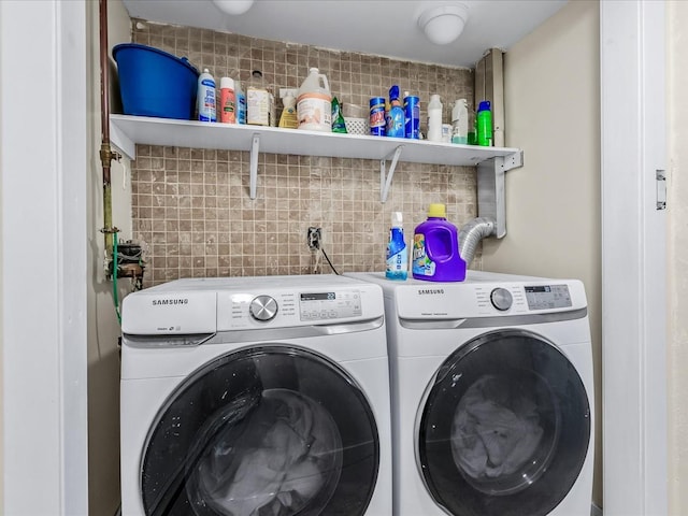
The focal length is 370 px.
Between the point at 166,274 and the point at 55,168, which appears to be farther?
the point at 166,274

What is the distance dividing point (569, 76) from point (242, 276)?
1.70 m

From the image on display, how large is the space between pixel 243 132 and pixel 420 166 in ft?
3.24

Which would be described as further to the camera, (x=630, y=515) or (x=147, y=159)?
(x=147, y=159)

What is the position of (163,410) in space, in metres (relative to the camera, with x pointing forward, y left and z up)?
(0.93, 0.45, -0.38)

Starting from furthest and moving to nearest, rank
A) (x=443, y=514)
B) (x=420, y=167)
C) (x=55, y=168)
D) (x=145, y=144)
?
1. (x=420, y=167)
2. (x=145, y=144)
3. (x=443, y=514)
4. (x=55, y=168)

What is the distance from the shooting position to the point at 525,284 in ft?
4.05

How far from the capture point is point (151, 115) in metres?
1.39

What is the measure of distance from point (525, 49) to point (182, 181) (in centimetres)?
178

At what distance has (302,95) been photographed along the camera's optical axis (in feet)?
5.26

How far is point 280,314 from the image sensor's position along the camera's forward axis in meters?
1.03

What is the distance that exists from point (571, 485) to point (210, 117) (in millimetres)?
1824

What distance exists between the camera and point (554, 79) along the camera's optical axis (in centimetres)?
165

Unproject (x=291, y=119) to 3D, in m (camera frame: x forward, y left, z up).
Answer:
(1.67, 0.24, 0.62)

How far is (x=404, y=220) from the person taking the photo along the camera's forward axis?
80.0 inches

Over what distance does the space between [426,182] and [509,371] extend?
120 centimetres

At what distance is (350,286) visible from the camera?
112 centimetres

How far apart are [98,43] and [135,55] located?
0.12 metres

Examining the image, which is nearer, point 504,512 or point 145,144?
point 504,512

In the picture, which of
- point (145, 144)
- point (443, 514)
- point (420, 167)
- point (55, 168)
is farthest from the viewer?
point (420, 167)

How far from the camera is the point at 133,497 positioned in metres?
0.92

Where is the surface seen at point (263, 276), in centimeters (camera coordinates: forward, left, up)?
(174, 38, -9)

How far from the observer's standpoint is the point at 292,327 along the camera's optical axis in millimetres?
1026
